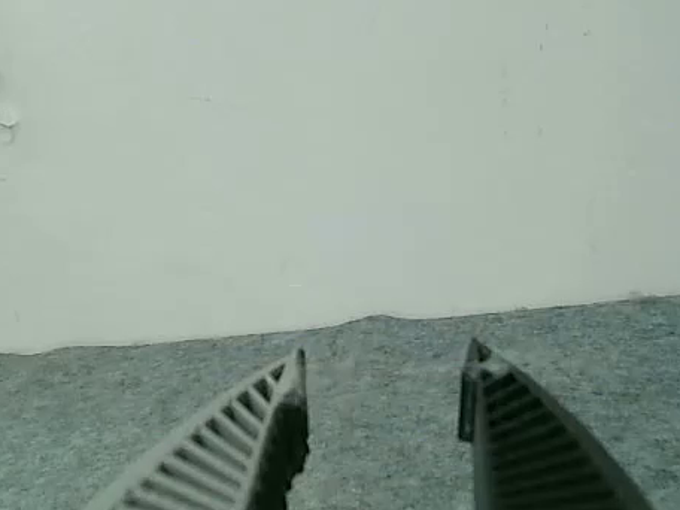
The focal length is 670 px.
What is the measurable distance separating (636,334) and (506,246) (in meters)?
0.100

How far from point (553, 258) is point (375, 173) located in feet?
0.446

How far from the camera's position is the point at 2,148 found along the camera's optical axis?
50.4 cm

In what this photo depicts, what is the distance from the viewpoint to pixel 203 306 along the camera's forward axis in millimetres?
519

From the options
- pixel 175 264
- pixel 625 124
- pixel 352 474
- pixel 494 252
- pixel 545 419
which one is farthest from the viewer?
pixel 175 264

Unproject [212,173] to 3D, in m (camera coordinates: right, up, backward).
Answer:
(-0.090, 0.057, -0.480)

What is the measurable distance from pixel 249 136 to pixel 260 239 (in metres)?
0.075

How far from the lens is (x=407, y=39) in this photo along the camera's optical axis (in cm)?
42.3

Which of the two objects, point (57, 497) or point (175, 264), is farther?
point (175, 264)

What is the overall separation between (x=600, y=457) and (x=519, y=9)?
0.364m

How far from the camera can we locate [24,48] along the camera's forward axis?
474mm

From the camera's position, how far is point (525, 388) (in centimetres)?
11.4

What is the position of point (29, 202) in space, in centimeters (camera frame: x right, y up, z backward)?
(-23.1, 3.9, -51.5)

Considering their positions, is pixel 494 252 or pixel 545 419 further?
pixel 494 252

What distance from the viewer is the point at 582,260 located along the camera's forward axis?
17.76 inches

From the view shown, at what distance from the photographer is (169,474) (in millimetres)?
91

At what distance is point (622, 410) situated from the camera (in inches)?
13.73

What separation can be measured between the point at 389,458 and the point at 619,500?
0.276 meters

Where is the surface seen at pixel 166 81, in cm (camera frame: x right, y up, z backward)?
(-11.7, 11.8, -46.2)

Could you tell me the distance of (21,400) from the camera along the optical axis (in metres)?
0.486

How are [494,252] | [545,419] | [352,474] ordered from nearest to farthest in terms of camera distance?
1. [545,419]
2. [352,474]
3. [494,252]

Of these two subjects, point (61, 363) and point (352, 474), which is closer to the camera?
point (352, 474)

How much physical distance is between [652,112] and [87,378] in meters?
0.426
